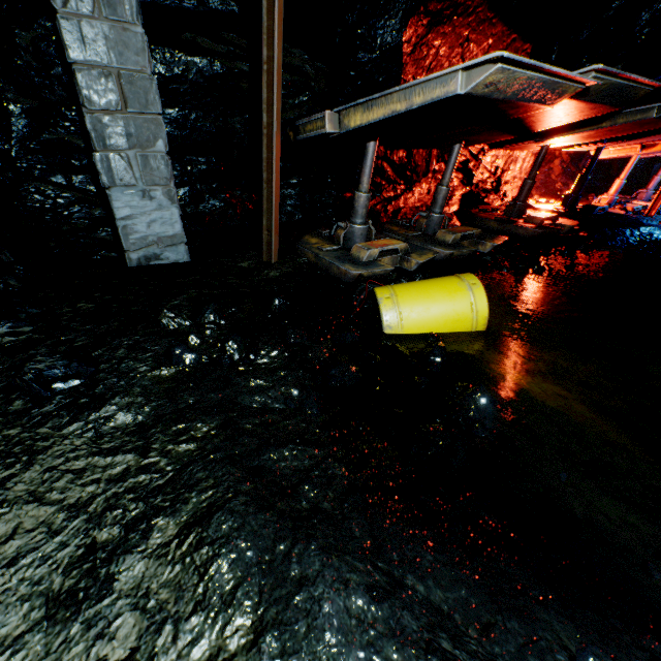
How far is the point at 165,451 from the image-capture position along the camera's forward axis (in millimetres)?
2002

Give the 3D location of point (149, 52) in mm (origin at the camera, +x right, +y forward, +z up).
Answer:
(-2058, 3752, 3160)

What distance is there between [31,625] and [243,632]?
814 millimetres

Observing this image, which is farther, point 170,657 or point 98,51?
point 98,51

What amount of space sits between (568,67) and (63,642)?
8.71 meters

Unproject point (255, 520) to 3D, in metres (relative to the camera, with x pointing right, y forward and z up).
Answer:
(-0.36, 1.57, -0.90)

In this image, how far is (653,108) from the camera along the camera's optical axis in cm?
490

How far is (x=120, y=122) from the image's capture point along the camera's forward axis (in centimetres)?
384

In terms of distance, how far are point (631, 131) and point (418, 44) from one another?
4.37 meters

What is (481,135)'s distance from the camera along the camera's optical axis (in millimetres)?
5004

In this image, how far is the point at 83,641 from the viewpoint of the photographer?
1.20 m

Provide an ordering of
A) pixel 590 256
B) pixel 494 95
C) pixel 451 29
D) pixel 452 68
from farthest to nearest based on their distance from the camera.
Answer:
pixel 590 256 > pixel 451 29 > pixel 494 95 > pixel 452 68

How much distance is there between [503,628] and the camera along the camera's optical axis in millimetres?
1343

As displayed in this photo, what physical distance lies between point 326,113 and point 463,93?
1.59m

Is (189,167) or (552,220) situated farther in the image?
(552,220)

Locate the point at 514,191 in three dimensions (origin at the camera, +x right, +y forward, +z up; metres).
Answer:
(5.88, 10.55, 4.43)

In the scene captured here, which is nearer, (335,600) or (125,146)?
(335,600)

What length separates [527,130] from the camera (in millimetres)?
4996

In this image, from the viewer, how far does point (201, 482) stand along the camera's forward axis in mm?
1793

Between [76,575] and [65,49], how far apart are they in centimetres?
465

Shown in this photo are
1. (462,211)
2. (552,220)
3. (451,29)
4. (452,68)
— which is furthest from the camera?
(462,211)

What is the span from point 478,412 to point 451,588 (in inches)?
49.6

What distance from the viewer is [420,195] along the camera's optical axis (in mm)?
8648
